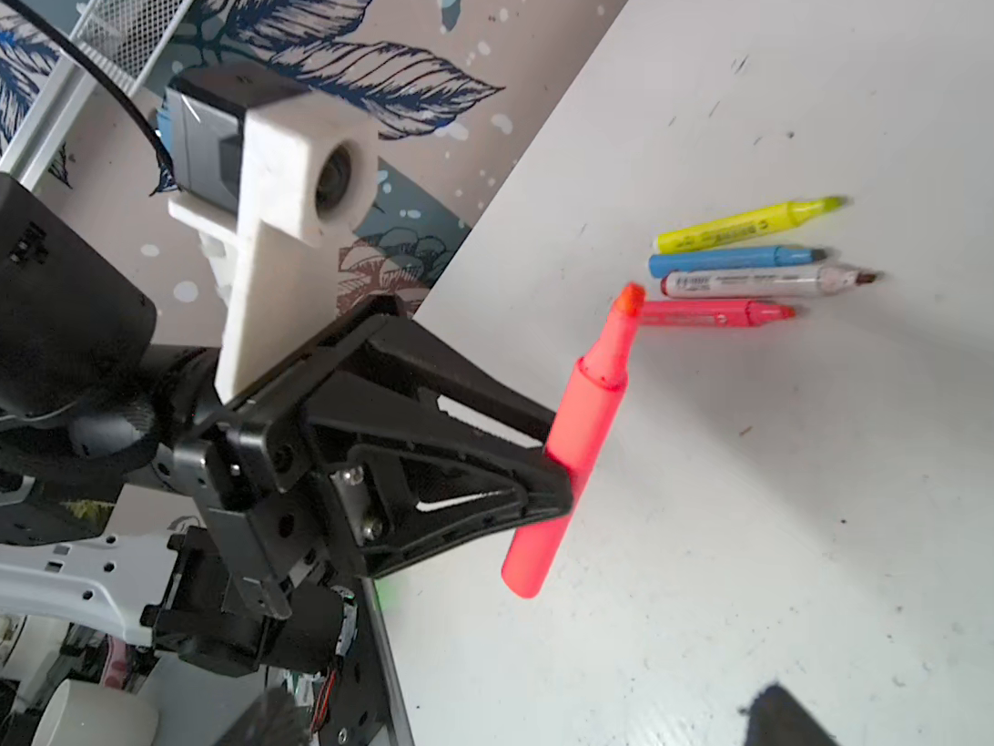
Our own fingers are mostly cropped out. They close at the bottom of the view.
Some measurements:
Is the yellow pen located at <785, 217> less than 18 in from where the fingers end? yep
